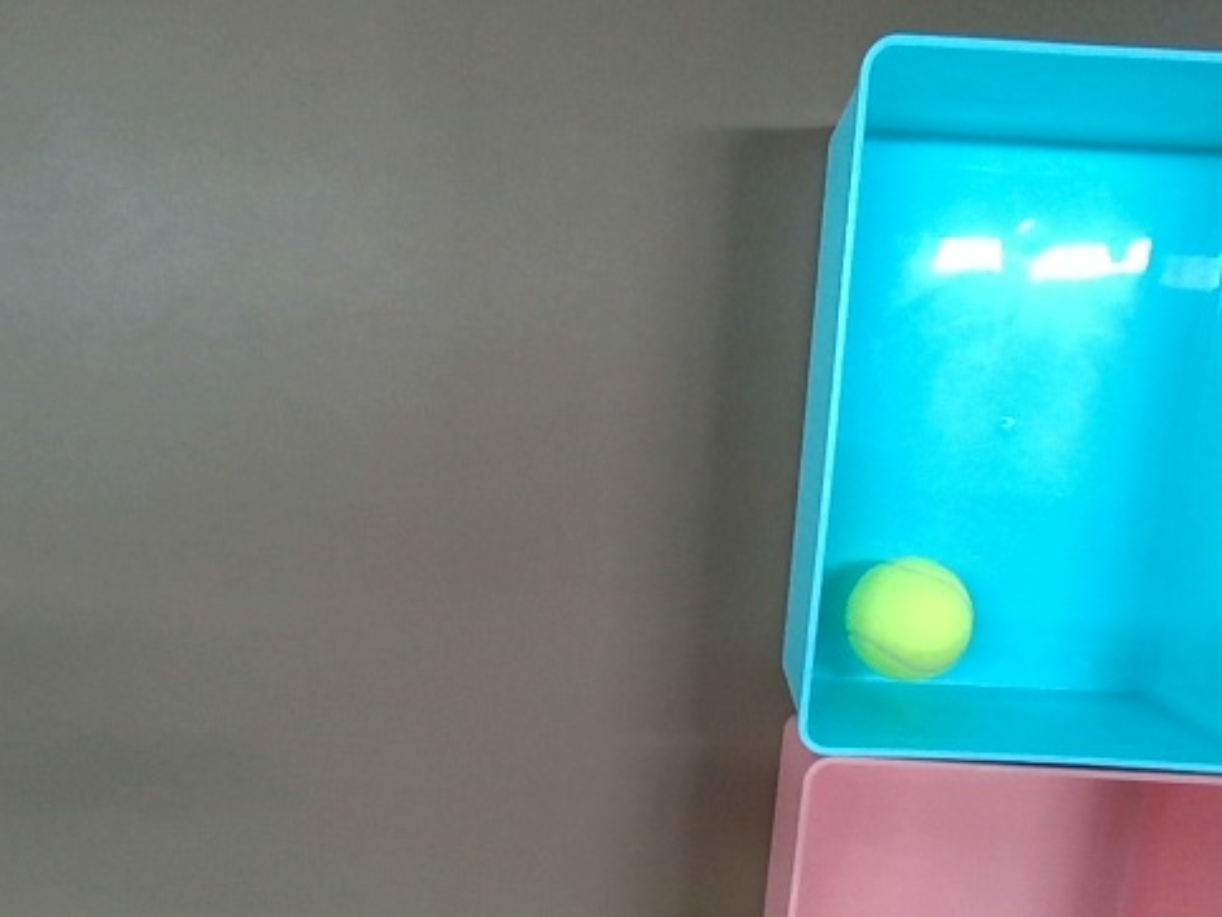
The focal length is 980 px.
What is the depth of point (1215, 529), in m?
0.525
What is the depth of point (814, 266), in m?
0.522
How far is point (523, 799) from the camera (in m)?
0.585
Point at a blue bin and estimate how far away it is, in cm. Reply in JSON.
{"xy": [1104, 261], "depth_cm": 52.3}
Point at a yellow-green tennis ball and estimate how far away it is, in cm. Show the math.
Pixel: (907, 615)
Edges: (847, 618), (973, 618)
Apparent size = 973 - 847 = 126 px
Physical size ≈ 6.4 cm
Depth = focal length × physical size / apparent size = 980 × 6.4 / 126 = 49.8 cm
